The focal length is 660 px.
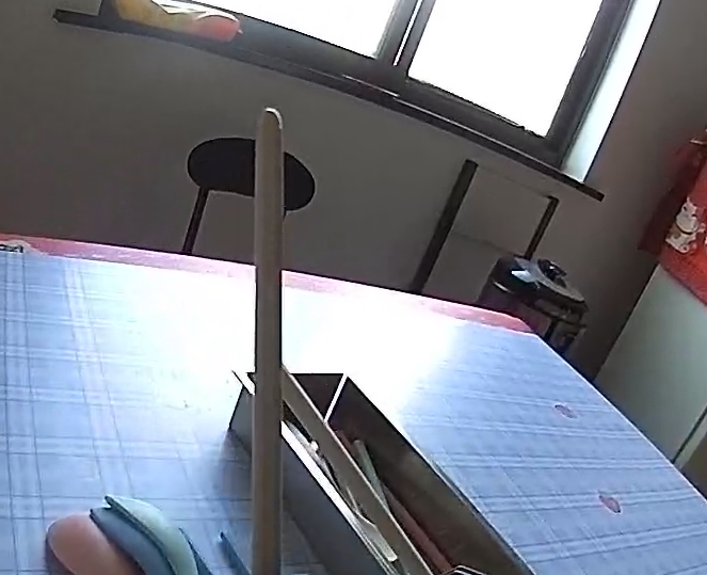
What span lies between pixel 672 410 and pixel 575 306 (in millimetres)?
626

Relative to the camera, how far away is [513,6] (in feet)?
5.61

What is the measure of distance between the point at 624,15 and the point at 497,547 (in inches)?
78.18

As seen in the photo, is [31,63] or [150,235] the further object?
[150,235]

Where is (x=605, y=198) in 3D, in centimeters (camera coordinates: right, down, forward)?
(79.8, -31.0, 198.5)

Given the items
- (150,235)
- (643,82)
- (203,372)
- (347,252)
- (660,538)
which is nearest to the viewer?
(203,372)

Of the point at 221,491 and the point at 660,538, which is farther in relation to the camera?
the point at 660,538

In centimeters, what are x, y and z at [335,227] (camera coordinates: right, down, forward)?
(-4.2, -14.6, 160.4)

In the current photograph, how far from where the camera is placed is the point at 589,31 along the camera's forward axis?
1857 millimetres

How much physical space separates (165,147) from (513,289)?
84.7 centimetres

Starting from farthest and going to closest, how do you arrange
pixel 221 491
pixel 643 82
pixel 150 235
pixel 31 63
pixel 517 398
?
pixel 643 82 → pixel 150 235 → pixel 31 63 → pixel 517 398 → pixel 221 491

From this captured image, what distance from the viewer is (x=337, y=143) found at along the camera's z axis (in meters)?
1.50

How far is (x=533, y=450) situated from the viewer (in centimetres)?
57.0

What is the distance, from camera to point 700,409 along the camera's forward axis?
1.78 metres

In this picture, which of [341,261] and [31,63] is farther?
[341,261]

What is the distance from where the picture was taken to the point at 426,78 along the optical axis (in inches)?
66.84

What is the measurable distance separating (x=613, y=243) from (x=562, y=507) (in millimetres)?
1763

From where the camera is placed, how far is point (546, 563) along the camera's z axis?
0.42m

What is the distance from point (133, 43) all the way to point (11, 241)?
776mm

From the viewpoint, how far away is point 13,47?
1077mm

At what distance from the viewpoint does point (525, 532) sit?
1.442 ft

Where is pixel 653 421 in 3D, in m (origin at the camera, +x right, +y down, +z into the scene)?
(0.962, 0.374, 1.912)

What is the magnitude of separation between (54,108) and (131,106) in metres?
0.15
